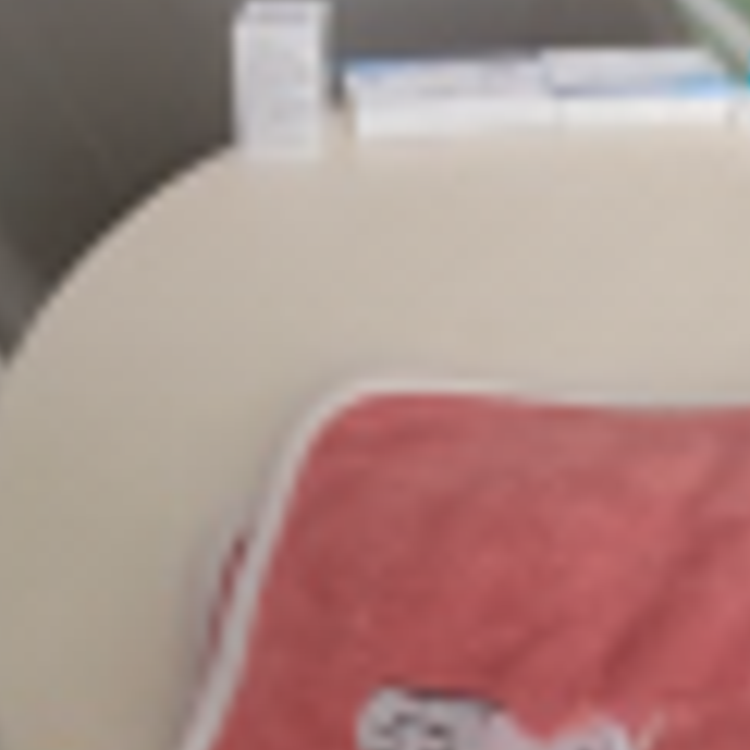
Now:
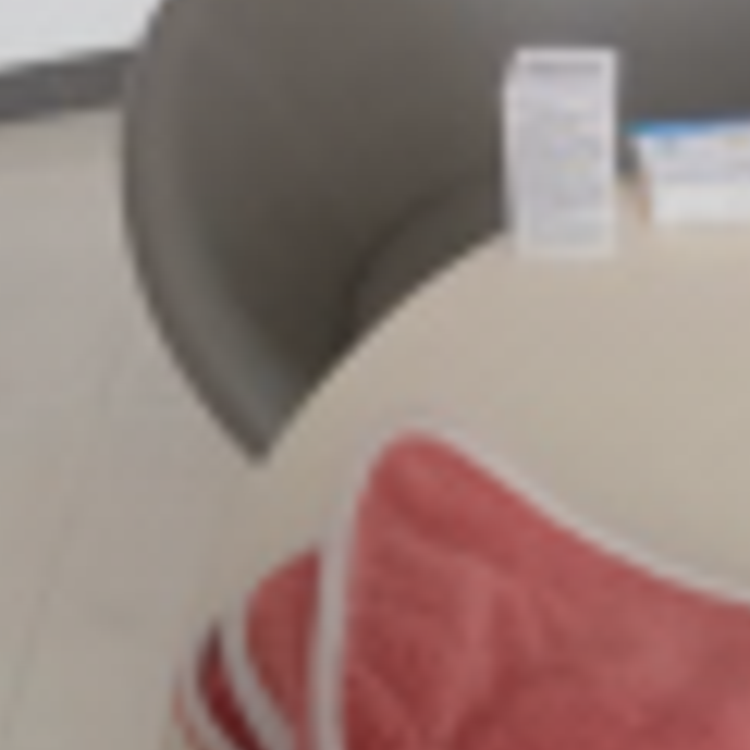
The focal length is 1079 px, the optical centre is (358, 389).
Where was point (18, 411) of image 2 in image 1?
out of view
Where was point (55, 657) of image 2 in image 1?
out of view
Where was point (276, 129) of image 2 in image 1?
[46, 90]
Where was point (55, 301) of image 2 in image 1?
out of view
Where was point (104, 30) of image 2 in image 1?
out of view
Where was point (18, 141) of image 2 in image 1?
out of view
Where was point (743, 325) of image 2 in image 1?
[424, 210]
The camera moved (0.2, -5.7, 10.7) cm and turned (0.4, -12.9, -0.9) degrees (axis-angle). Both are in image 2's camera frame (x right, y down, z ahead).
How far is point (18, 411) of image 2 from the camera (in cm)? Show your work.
Same point in image 1: out of view, so can't triangulate
Depth ≈ 165.3 cm
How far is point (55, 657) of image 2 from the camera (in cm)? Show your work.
Same point in image 1: out of view, so can't triangulate
Depth ≈ 127.2 cm
